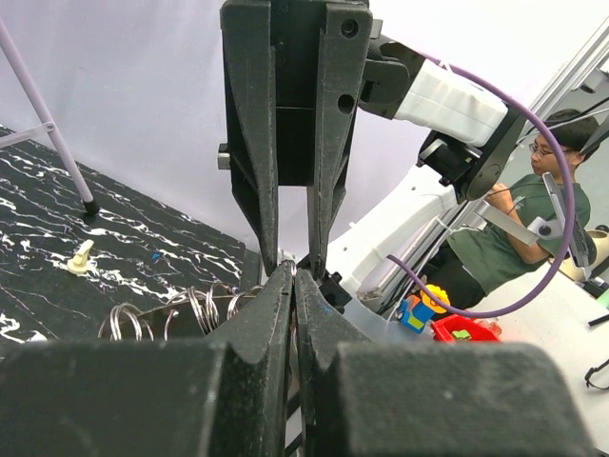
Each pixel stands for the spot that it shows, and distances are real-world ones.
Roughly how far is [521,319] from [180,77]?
2627 millimetres

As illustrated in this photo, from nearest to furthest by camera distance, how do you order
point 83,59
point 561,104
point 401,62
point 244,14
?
point 244,14 < point 401,62 < point 83,59 < point 561,104

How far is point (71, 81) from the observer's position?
647 millimetres

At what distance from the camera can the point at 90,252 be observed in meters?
0.508

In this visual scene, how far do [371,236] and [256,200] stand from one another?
0.330m

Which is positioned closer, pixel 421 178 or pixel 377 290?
pixel 421 178

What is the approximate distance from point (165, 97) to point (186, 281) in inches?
13.23

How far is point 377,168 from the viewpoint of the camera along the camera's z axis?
741 mm

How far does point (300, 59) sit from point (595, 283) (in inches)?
123.31

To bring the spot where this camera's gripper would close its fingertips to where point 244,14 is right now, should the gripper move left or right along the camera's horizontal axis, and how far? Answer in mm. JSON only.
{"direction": "left", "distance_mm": 21}

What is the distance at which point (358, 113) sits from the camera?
2.267ft

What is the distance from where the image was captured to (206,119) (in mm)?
683

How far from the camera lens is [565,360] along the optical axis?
2155mm

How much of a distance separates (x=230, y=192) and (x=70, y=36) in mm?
373

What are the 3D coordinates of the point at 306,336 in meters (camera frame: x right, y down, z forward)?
(0.002, 0.023, 0.080)

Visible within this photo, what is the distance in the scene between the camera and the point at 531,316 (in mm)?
2416

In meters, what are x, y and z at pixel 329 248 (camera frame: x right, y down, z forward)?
(0.045, 0.024, 0.523)

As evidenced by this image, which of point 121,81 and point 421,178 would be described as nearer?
point 421,178

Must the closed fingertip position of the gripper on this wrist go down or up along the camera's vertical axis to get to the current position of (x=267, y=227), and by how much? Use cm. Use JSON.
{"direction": "up", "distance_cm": 2.0}

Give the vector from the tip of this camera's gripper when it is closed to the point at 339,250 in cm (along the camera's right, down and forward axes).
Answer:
(5.9, 0.8, 36.6)

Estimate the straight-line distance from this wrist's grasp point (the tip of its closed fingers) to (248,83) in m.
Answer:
0.089

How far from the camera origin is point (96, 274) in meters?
0.480

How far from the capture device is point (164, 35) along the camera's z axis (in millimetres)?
616

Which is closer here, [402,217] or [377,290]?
[402,217]

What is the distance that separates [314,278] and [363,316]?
65.3 cm

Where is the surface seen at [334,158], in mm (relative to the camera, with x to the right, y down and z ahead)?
(17, -34, 173)

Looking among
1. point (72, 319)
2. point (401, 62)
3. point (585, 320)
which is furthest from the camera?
point (585, 320)
